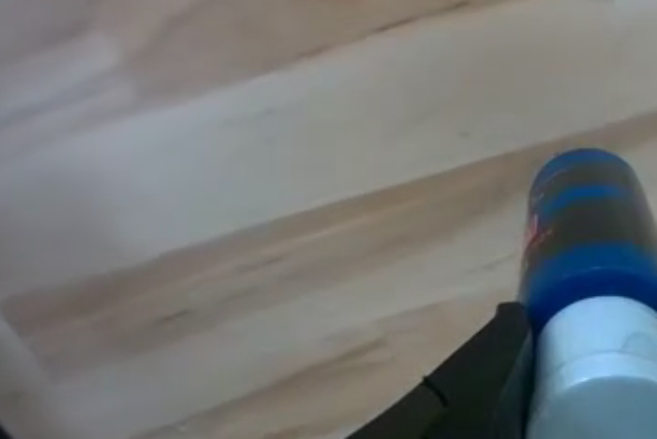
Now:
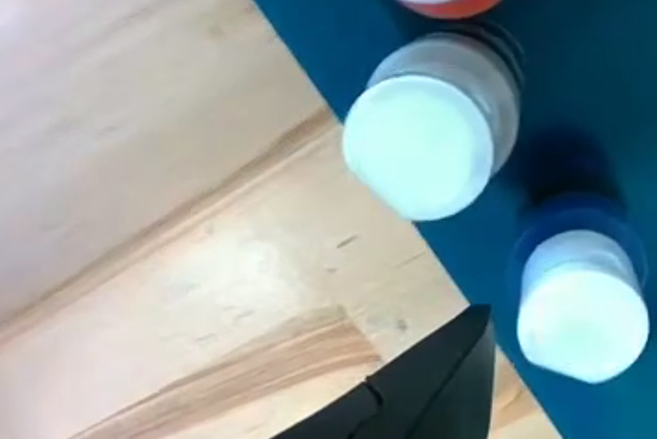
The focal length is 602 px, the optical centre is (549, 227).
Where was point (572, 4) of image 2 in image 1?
out of view
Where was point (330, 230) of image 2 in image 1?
out of view
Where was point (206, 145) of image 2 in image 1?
out of view
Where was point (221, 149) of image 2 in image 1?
out of view
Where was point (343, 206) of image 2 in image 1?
out of view
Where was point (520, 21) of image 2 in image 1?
out of view
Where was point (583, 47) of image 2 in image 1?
out of view
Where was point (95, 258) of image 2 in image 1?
out of view
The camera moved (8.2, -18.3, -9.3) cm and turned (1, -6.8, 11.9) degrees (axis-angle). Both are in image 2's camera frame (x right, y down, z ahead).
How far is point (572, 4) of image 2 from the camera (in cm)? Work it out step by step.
Match in image 1: out of view, so can't triangulate
Estimated depth ≈ 19.3 cm
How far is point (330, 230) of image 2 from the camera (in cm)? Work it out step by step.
Match in image 1: out of view, so can't triangulate
Estimated depth ≈ 22.3 cm
